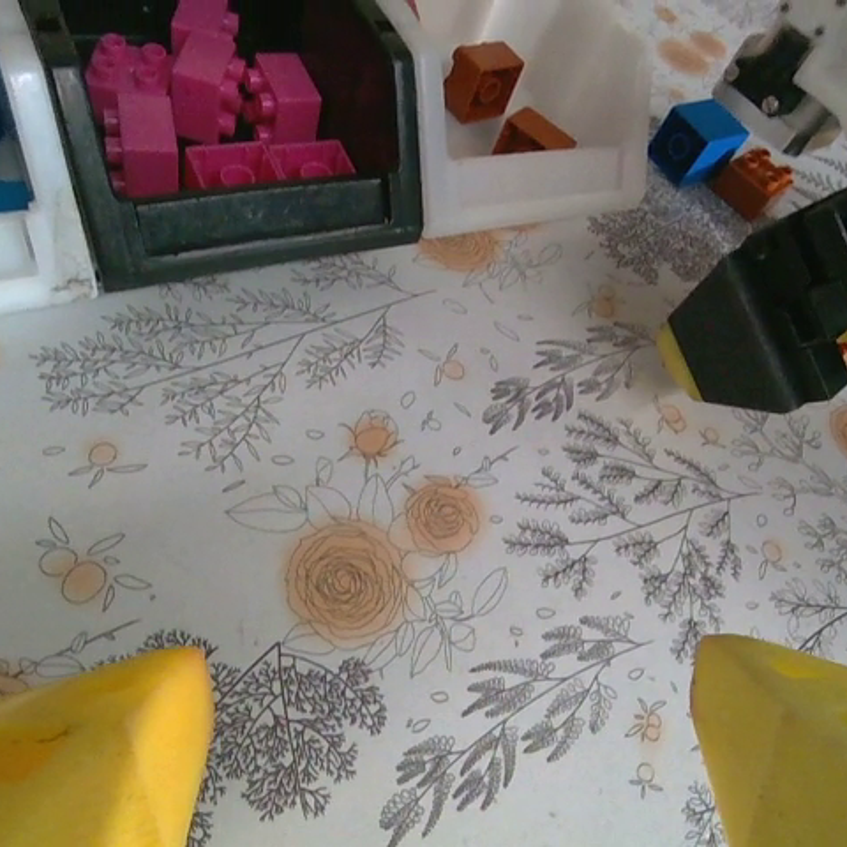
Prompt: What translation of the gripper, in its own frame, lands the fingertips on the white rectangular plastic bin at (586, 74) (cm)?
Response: right 6.8, up 8.0, forward 29.6

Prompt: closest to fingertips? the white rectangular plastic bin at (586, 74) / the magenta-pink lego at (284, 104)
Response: magenta-pink lego

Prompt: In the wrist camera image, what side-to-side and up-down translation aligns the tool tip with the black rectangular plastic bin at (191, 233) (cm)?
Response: left 8.5, up 2.9

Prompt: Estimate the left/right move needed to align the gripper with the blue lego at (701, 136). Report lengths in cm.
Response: right 13.9

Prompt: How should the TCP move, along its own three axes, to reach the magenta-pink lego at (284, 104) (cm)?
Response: left 6.7, up 6.7, forward 24.4

